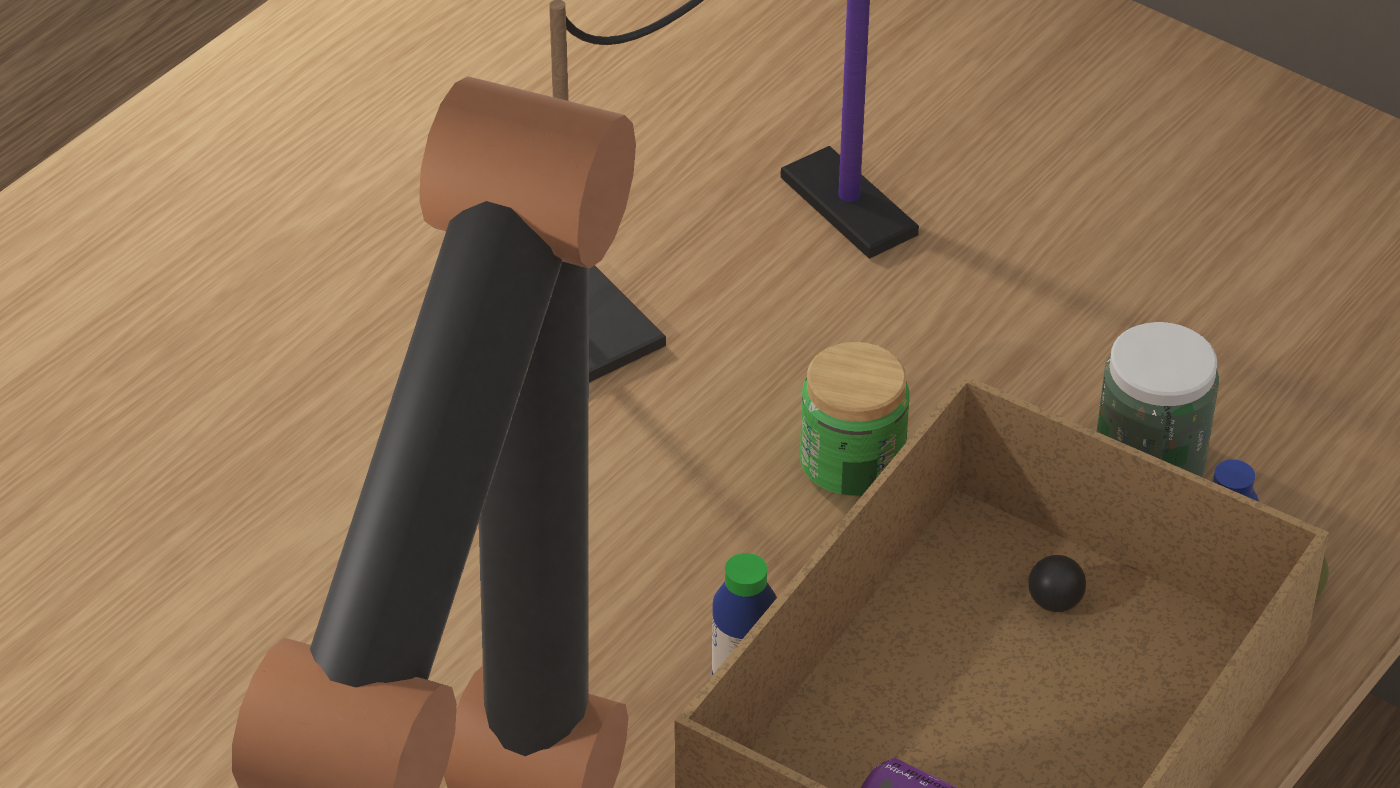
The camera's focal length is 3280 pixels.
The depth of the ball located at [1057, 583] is 242 centimeters.
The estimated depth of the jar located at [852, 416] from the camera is 248 centimeters.
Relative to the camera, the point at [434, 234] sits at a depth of 275 centimeters.
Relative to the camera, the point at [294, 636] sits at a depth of 243 centimeters.
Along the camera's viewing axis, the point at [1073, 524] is 249 centimeters out.
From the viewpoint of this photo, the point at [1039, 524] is 251 centimeters away.
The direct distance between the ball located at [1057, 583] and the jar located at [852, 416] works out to 20 centimeters.
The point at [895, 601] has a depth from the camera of 246 centimeters.
